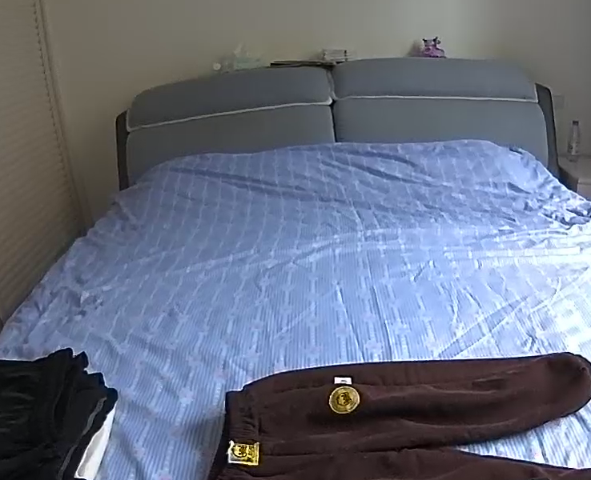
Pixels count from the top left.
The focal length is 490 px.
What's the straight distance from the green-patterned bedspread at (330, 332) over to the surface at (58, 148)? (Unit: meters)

not in frame

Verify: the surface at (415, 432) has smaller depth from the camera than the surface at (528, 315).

yes

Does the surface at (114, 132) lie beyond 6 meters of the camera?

no

